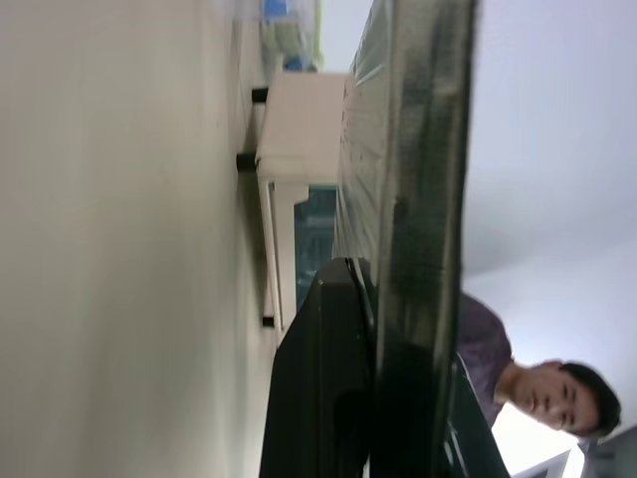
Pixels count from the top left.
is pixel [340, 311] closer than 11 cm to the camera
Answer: yes
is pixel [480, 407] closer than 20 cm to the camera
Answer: yes
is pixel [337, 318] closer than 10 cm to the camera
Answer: yes
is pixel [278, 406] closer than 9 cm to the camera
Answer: yes
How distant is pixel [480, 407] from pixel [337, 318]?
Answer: 2.8 cm
